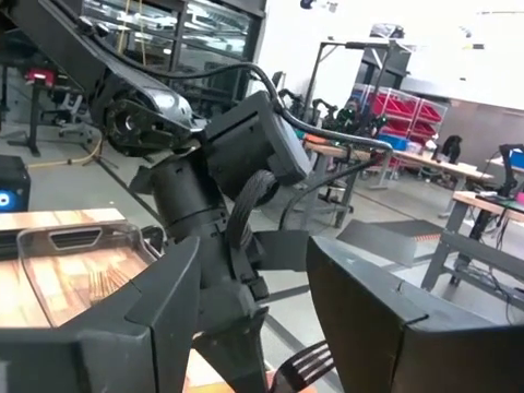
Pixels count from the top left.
Query: The dark fork: lateral and vertical shift needed to align the TCP? Reply in plain English.
Result: Before approaching the dark fork, the arm must first move 5.1 cm to the right and 16.4 cm down.
Query: Along the approach direction, how far must the gripper still advance to reach the dark fork? Reply in plain English.
Result: The fingertips would draw even with the dark fork after a forward move of 11.1 cm.
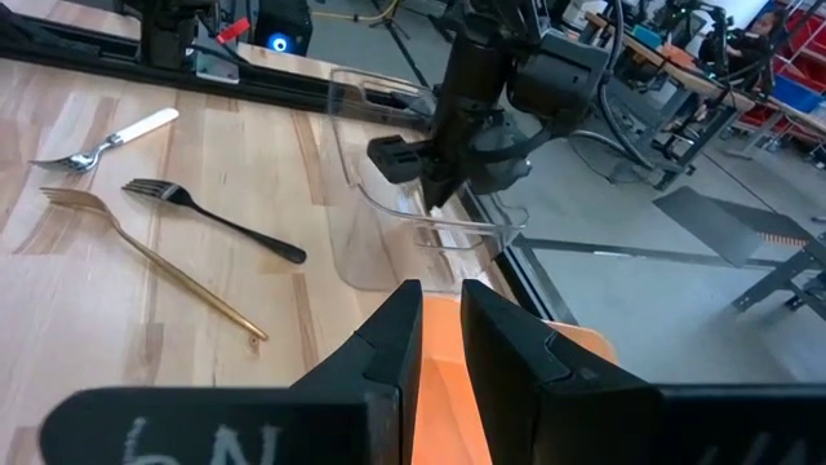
Query: Along the approach direction, how far must the gripper still advance to reach the gold fork at (67, 198)? Reply in plain English.
Result: The fingertips would draw even with the gold fork at (67, 198) after a forward move of 24.2 cm.
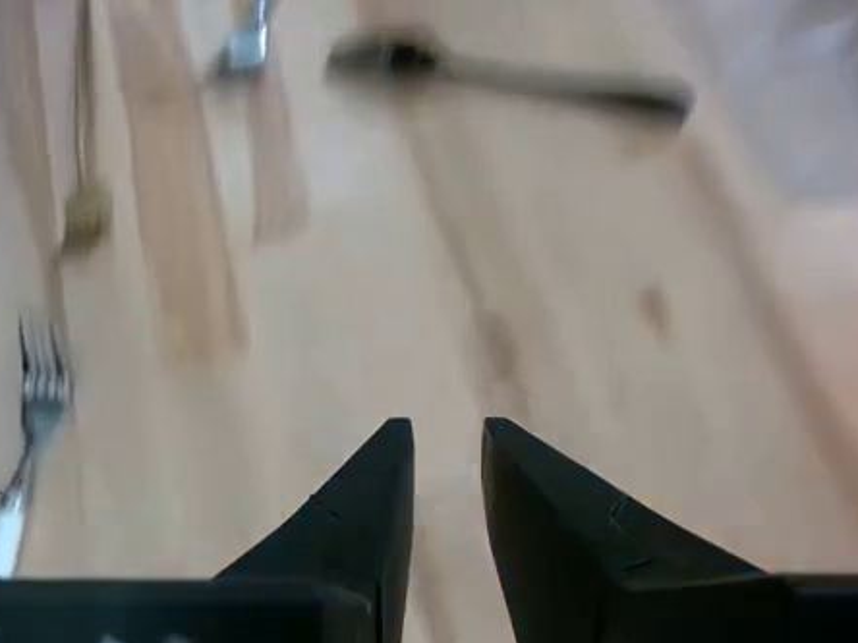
Query: Along the approach direction, how far must the gripper still advance to reach the pale-handled fork at (45, 369)? Reply in plain English.
Result: The fingertips would draw even with the pale-handled fork at (45, 369) after a forward move of 17.2 cm.
